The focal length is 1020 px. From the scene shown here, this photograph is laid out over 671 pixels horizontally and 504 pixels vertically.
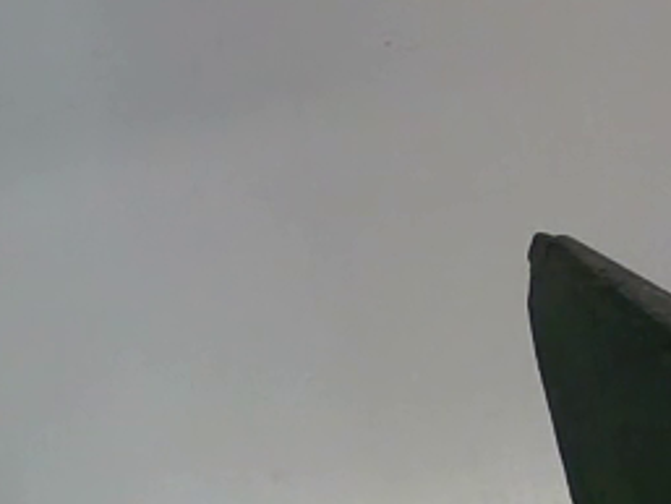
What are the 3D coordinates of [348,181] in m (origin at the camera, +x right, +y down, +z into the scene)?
(0.004, -0.025, 0.350)

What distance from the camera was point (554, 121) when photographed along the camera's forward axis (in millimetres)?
364

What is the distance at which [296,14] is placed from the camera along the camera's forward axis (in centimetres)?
34.9

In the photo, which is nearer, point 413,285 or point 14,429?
point 14,429

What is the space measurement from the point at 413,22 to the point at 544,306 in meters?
0.23

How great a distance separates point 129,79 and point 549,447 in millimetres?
189

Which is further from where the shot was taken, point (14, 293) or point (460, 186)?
point (460, 186)

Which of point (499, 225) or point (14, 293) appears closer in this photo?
point (14, 293)

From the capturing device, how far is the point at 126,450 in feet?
1.10

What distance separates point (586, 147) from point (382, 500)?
14.0cm

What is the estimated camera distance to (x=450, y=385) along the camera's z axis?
354mm

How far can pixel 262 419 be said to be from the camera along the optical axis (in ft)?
1.12

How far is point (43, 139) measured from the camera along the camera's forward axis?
0.33m

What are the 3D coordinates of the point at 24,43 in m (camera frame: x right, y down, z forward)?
(-0.105, -0.070, 0.331)

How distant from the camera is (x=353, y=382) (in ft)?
1.14

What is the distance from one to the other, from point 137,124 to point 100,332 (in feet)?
0.23

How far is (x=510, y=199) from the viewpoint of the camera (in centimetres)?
36.0

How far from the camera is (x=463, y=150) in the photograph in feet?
1.17

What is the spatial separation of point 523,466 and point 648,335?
255 millimetres

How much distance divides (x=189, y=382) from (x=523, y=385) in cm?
11.3

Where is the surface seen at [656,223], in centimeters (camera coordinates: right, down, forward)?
(11.2, -1.1, 36.9)
